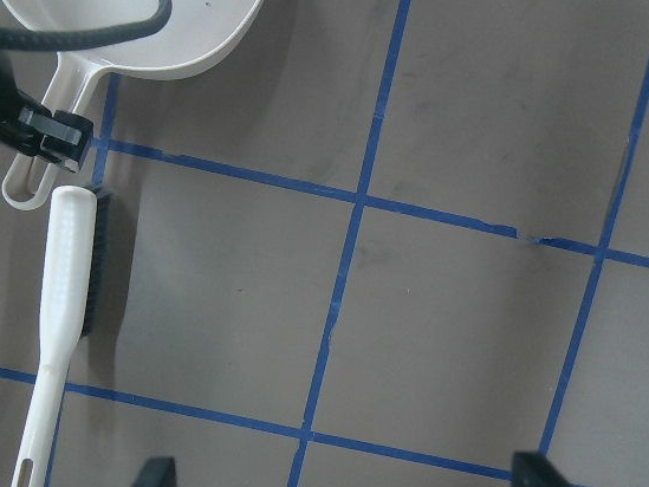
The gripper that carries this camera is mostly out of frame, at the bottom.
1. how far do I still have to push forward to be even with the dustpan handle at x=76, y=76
Approx. 12.2 inches.
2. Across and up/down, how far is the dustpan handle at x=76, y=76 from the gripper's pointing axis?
You'd move 7.7 inches to the left and 7.1 inches up.
